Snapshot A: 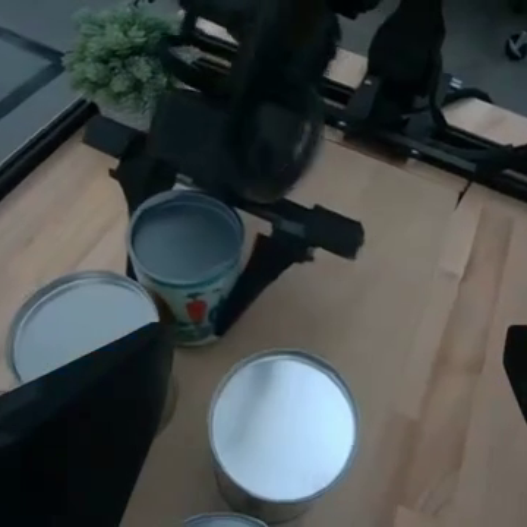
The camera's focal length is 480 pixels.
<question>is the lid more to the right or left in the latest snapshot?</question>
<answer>Left</answer>
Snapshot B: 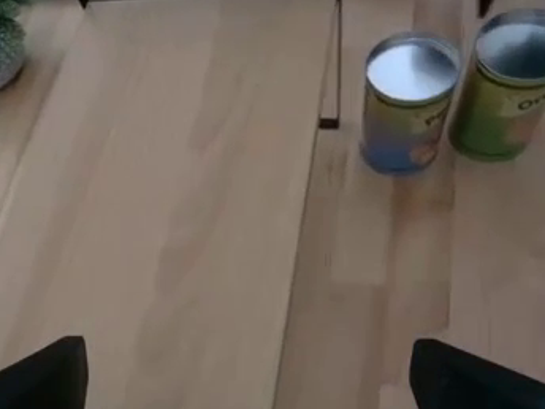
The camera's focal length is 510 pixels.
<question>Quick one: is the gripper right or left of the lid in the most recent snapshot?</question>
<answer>Left</answer>
